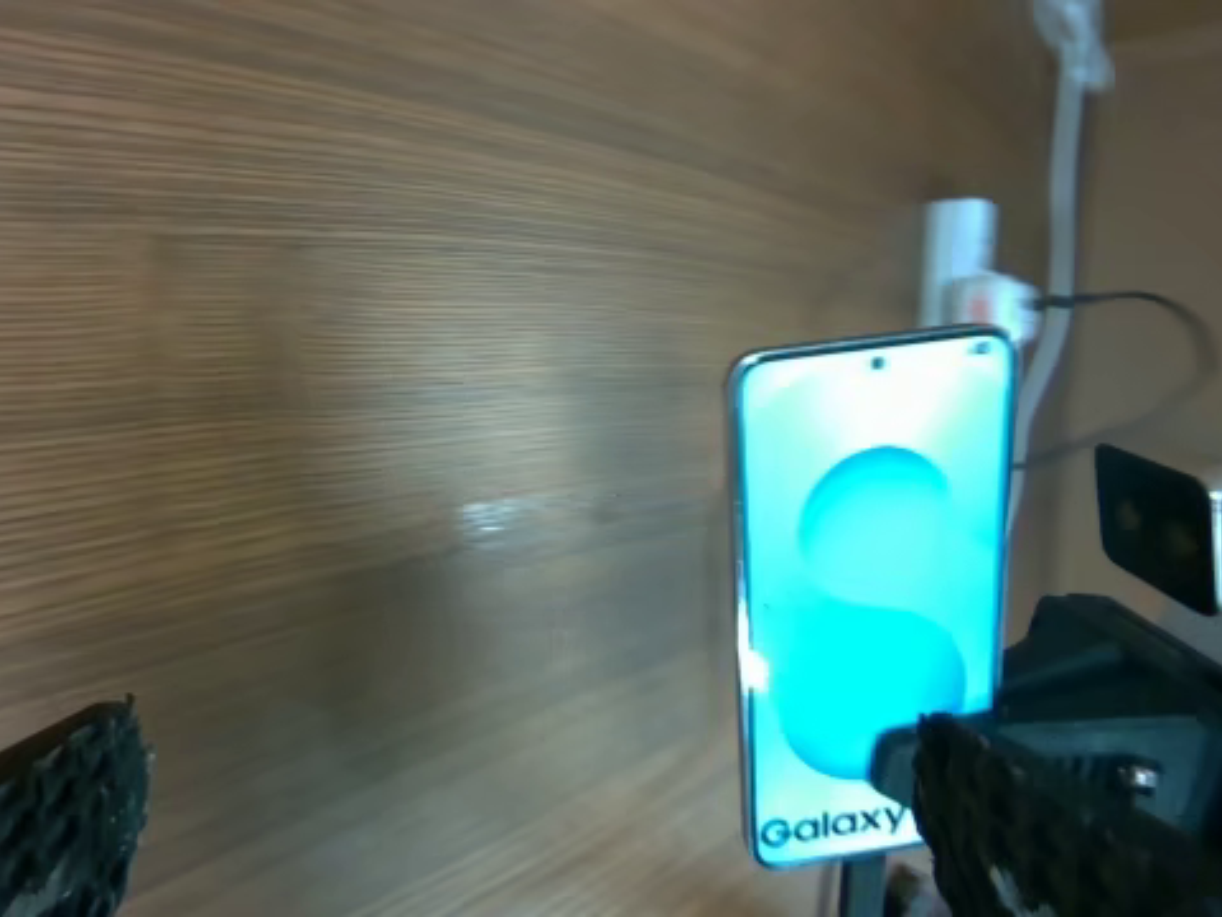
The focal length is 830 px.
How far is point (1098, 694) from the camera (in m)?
0.208
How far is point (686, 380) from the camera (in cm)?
38.8
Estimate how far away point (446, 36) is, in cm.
27.8
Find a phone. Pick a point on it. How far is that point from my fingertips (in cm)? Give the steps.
Where the fingertips would meet: at (537, 753), depth: about 9.5 cm
Phone: at (869, 416), depth: about 18.0 cm
Ahead = object depth - fingertip depth = 18.0 - 9.5 = 8.5 cm
Right of the fingertips: about 7.1 cm
Down from the fingertips: about -4.3 cm
Distance = sqrt(ahead^2 + right^2 + down^2) = sqrt(8.5^2 + 7.1^2 + (-4.3)^2) = 11.9 cm
